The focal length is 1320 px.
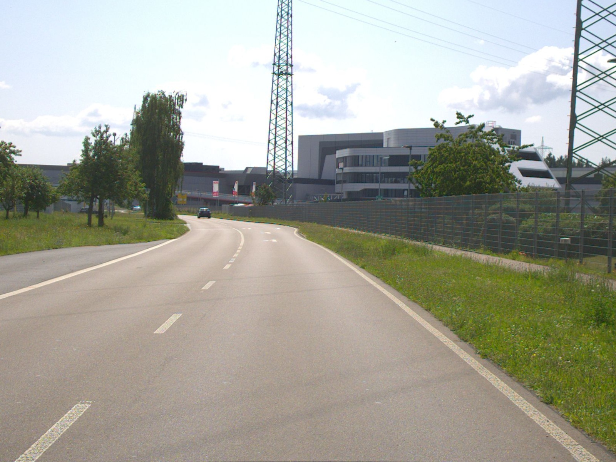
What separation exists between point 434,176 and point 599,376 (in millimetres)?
55088

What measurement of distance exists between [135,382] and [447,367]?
3185 millimetres

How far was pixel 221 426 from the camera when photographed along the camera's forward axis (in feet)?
30.3

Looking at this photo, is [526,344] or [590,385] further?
[526,344]

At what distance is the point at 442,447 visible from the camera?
8678 millimetres

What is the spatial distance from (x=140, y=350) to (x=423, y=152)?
57.3 metres

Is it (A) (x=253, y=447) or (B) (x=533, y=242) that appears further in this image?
(B) (x=533, y=242)

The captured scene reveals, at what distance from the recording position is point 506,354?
13617 mm

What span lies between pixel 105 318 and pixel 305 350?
183 inches

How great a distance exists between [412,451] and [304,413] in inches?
60.2

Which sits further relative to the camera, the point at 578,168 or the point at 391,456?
the point at 578,168

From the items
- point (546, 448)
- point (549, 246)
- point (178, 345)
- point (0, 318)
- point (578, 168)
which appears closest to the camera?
point (546, 448)

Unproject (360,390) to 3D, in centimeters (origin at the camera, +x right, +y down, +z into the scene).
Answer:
(44, 133, 1106)

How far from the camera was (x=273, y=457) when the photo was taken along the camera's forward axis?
8.10m

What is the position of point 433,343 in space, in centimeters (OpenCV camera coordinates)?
(142, 128, 1501)

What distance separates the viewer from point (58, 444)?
8562 mm

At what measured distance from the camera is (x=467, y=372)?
492 inches

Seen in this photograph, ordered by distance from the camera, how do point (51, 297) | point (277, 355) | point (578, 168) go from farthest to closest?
point (578, 168), point (51, 297), point (277, 355)

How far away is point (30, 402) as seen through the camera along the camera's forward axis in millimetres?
10353

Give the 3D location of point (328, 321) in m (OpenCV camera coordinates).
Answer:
(0.29, 1.21, 17.80)

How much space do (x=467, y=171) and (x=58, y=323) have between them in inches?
1756

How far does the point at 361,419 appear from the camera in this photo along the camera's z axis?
374 inches

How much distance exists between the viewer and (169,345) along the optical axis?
1459 centimetres
